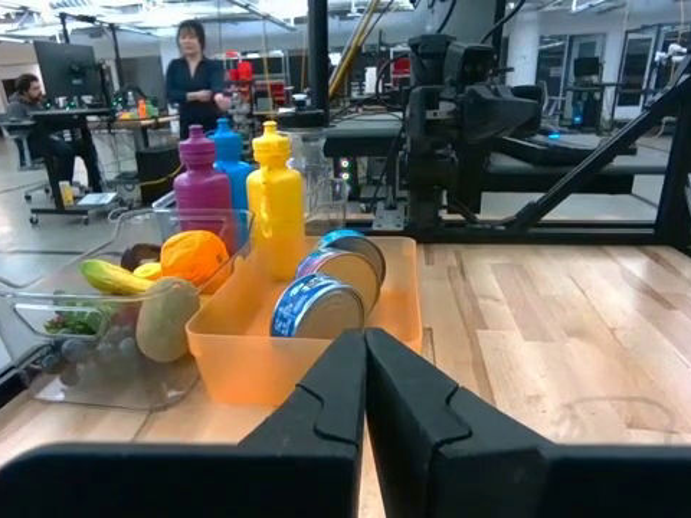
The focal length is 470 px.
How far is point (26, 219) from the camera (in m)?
4.329
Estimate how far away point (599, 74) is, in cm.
418.3
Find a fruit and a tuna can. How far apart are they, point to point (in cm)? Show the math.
Fruit: at (108, 278), depth: about 43.6 cm
Tuna can: at (344, 239), depth: about 50.8 cm
Gap in the image plane: about 22.8 cm
Depth gap = 50.8 - 43.6 = 7.2 cm
Straight-line distance = sqrt(gap in the image plane^2 + depth gap^2) = sqrt(22.8^2 + 7.2^2) = 23.9 cm
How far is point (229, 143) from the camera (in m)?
0.648
